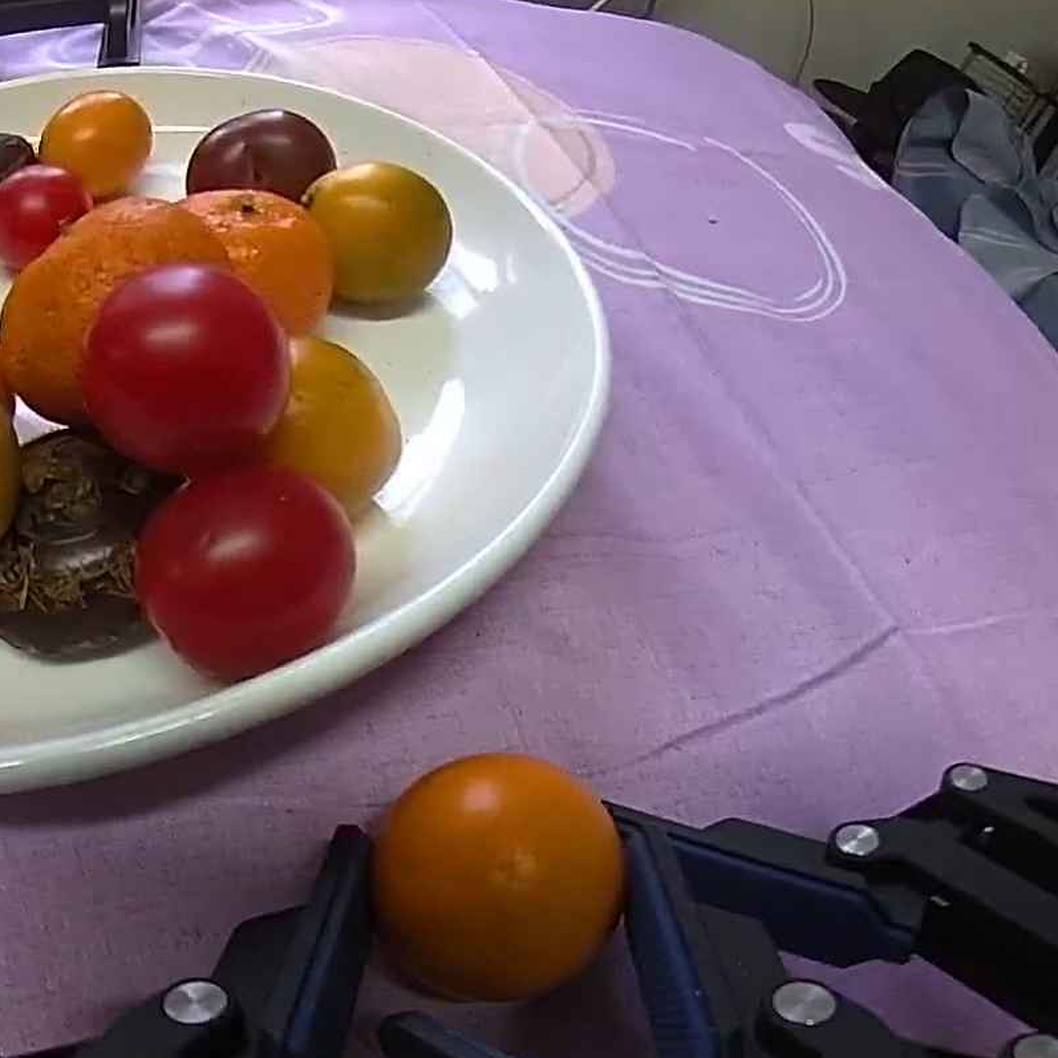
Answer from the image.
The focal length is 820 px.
### Compared to 5cm, is the small orange at (495, 856) wider?
Nope.

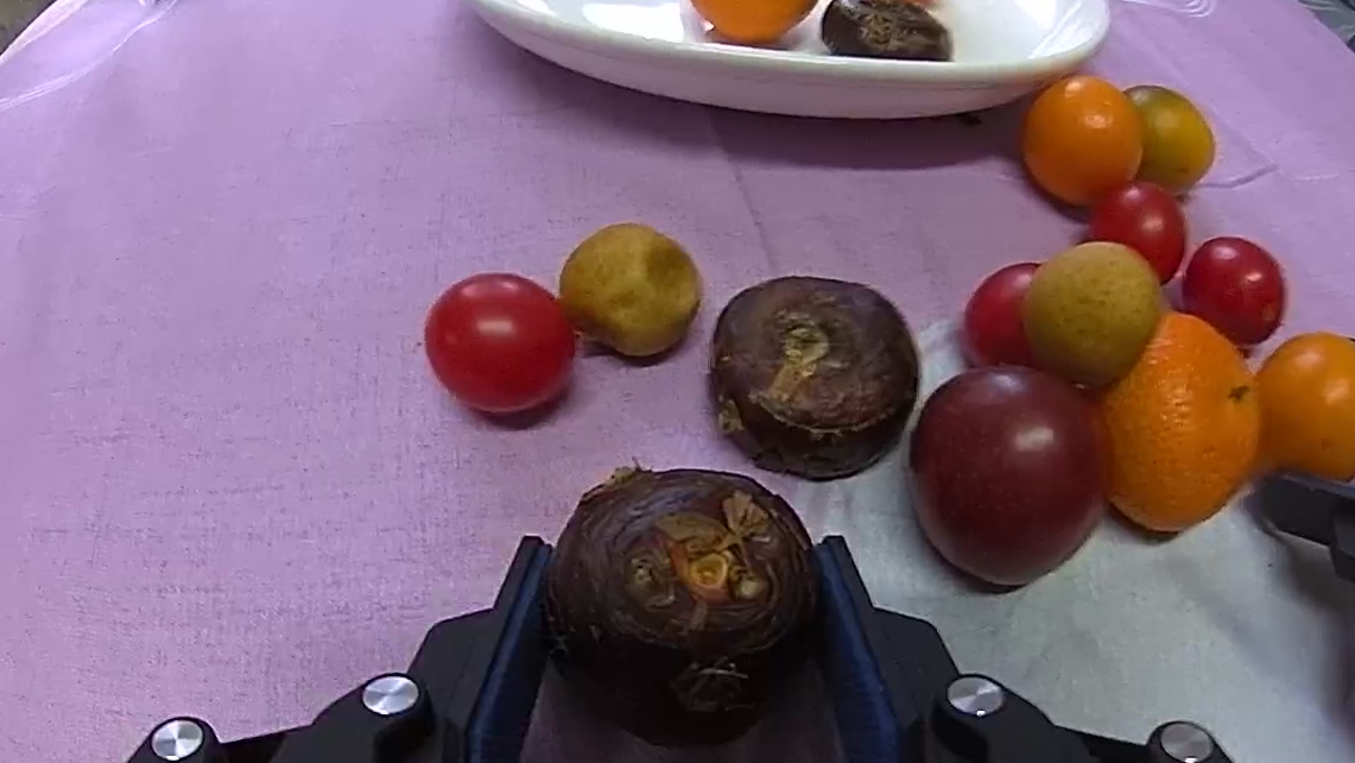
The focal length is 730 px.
### Compared to 2cm, is the dark fruit at (679, 585) wider?
Yep.

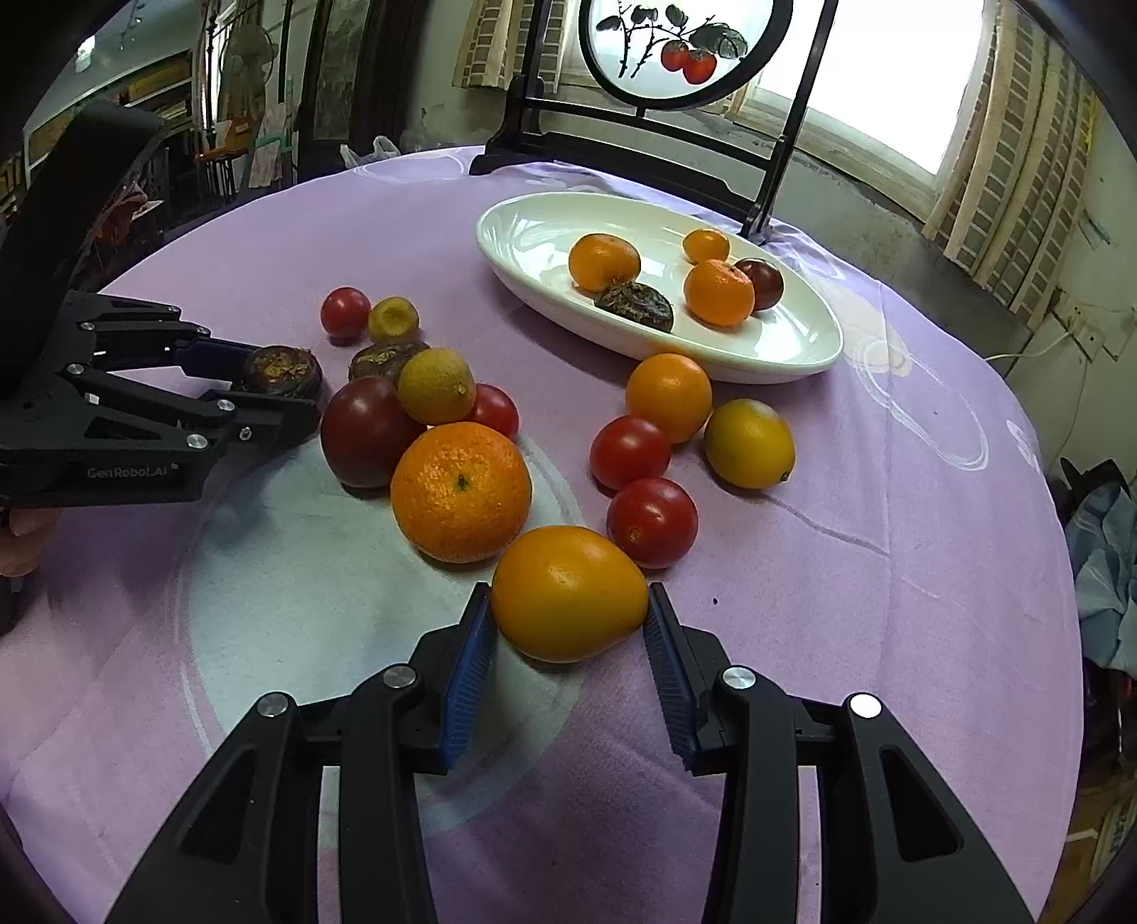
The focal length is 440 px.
### Compared to 6cm, is the yellowish round fruit at (566, 595) wider?
Nope.

